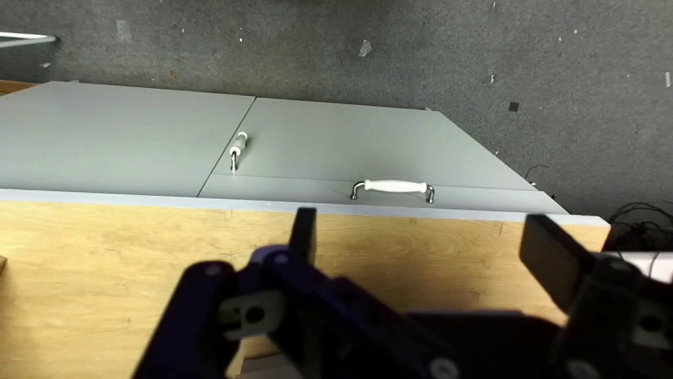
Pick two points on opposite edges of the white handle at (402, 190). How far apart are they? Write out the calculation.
Real span ~ 12.9 cm
Edges: (352, 188), (434, 192)
Span in the image = sqrt((434 - 352)**2 + (192 - 188)**2) = 82 px
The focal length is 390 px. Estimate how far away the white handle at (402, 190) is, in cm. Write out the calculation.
Depth = focal length * real span / span in the image = 390 * 12.9 / 82 = 61.4 cm
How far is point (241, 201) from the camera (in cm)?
48.6
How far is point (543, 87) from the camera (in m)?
1.344
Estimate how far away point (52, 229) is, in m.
0.455
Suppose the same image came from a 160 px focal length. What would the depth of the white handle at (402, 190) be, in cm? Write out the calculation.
Depth = focal length * real span / span in the image = 160 * 12.9 / 82 = 25.2 cm
